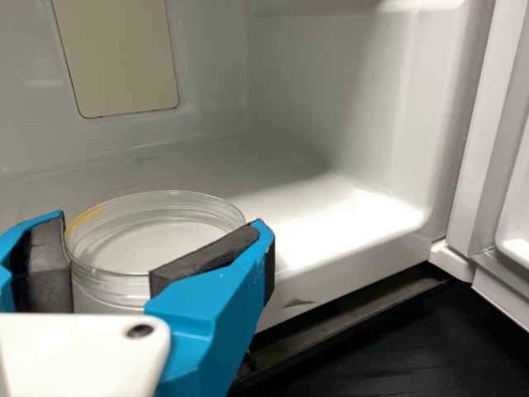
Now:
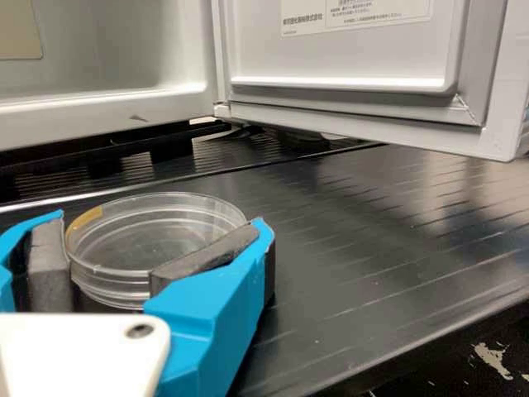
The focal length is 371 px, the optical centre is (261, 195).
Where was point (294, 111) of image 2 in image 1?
out of view
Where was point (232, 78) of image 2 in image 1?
[504, 242]
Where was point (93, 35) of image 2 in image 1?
[245, 72]
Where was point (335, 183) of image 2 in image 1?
out of view
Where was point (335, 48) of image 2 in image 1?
out of view
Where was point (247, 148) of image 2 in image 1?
[496, 353]
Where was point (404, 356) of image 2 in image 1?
out of view
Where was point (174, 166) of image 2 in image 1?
out of view
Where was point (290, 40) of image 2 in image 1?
out of view
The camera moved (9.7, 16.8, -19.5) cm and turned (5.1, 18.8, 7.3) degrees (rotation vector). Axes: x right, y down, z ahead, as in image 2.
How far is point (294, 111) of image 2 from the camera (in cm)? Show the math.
Same point in image 1: out of view, so can't triangulate
Estimated depth ≈ 36.5 cm
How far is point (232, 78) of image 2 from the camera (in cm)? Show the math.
Same point in image 1: (504, 242)
Lens distortion: small
Without the rotation = (504, 242) rotated by (-5.1, -18.8, -7.3) degrees = (363, 247)
Shift in y = 247 - 78 = 169 px
Pixels from centre = 247 - 195 = 52 px
Depth = (focal length · move down - pixels from centre · move ahead) / shift = (371 · 16.8 - 52 · (-19.5)) / 169 = (6232.8 - (-1014)) / 169 = 7246.8 / 169 = 42.9 cm
